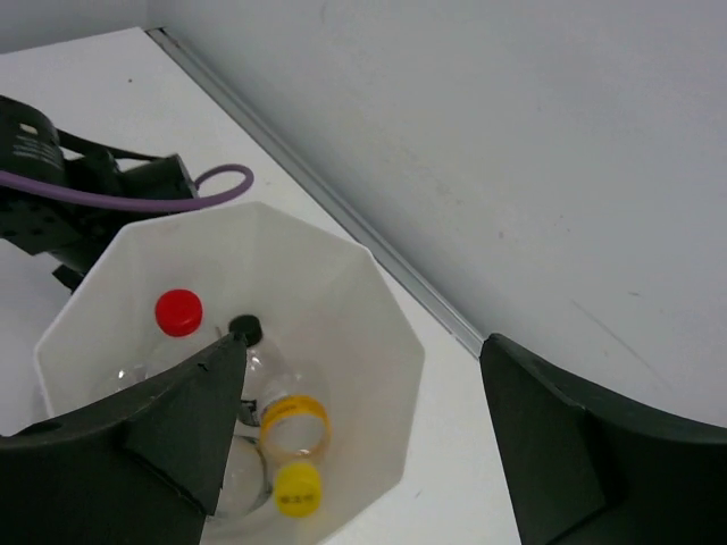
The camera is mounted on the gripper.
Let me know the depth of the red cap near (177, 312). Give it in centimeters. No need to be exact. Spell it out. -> Thirty-one centimetres.
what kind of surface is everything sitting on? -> a plain white surface
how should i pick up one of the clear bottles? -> grip it gently so it isn't crushed
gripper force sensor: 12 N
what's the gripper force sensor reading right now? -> the gripper force sensor reads 12 N.
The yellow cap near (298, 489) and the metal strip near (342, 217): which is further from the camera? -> The metal strip.
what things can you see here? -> white bin, clear bottles with coloured caps, purple cable, black device, gripper fingers
